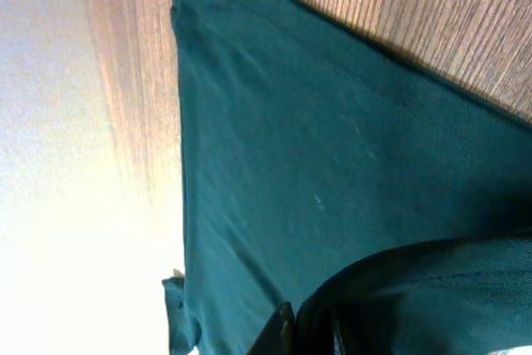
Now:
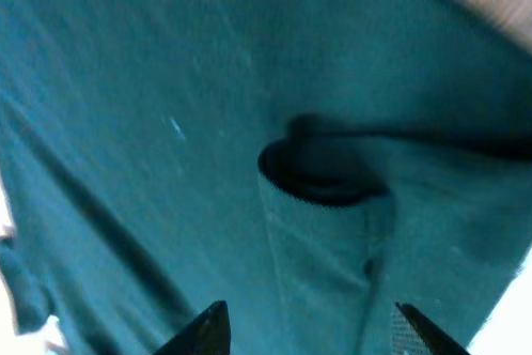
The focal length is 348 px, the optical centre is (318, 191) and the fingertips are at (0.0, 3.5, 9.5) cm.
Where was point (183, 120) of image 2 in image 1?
[323, 195]
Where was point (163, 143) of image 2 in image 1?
[307, 213]
